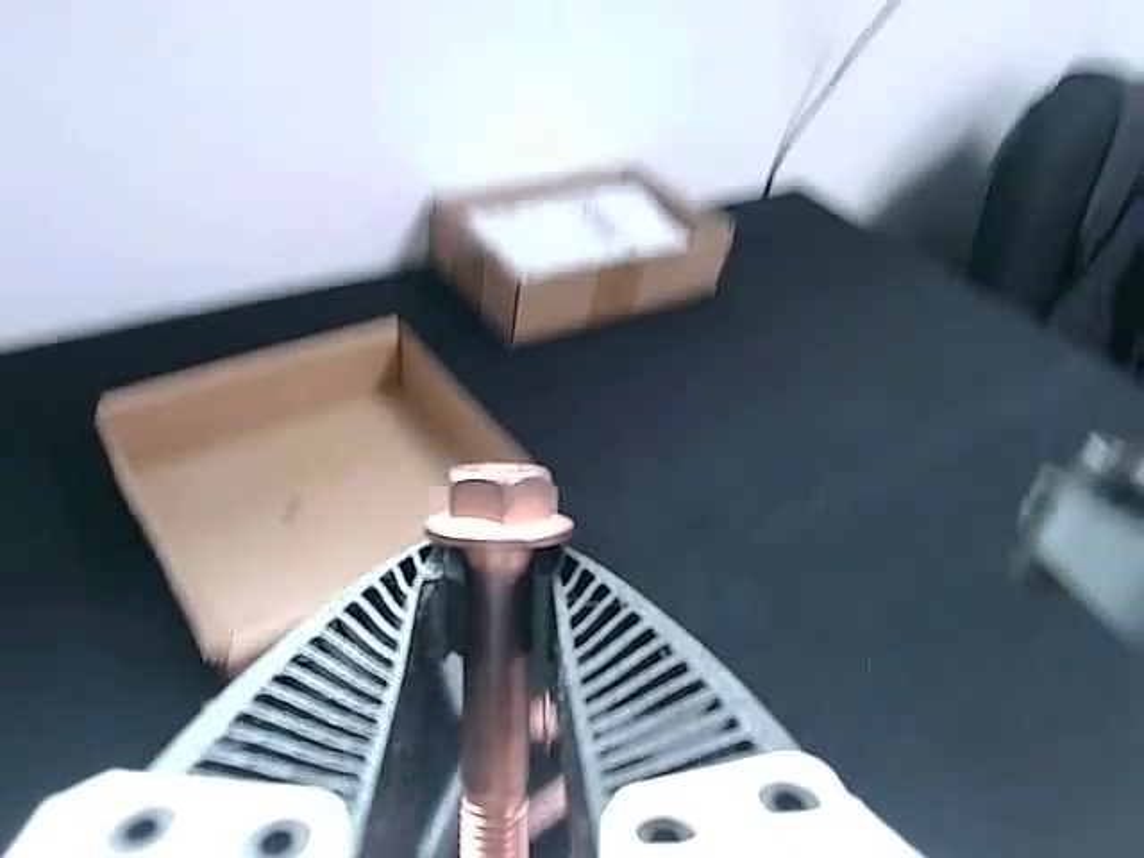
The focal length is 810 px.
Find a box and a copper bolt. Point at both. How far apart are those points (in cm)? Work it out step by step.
Box: at (270, 465), depth: about 46.0 cm
Copper bolt: at (496, 617), depth: about 12.0 cm
Offset across the image: about 15.3 cm
Depth offset = 46.0 - 12.0 = 34.0 cm
Distance = sqrt(offset across the image^2 + depth offset^2) = sqrt(15.3^2 + 34.0^2) = 37.3 cm
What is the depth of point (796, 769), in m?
0.079
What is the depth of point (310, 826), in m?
0.071
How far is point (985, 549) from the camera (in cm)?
53.1
